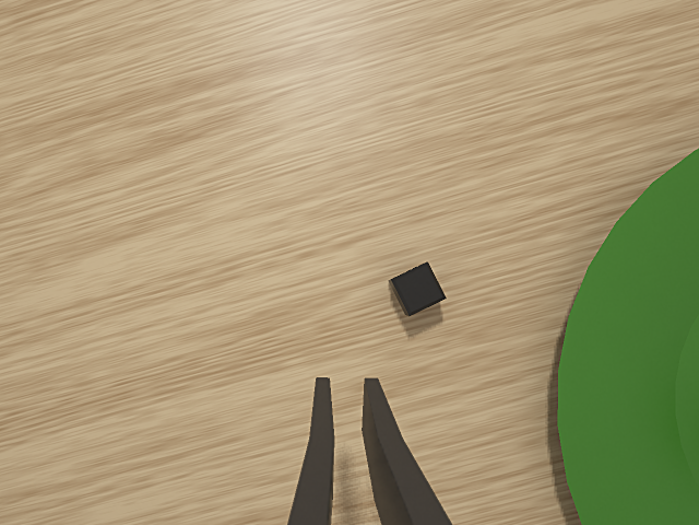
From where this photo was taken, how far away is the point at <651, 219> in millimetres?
191mm
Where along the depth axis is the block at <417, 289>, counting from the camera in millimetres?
186mm
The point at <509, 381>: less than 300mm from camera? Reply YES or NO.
YES
